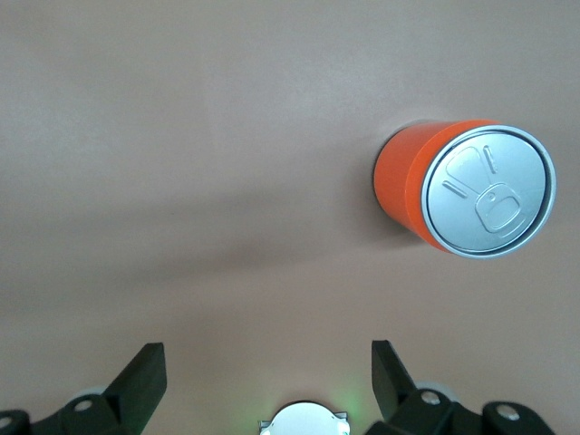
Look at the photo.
From the wrist camera view, is the grey lid seen at (488, 194) on the gripper's left side? Return JSON.
Answer: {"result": false}
13 centimetres forward along the gripper axis — would that still leave it short of the grey lid seen at (488, 194)? Return JSON.
Answer: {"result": true}
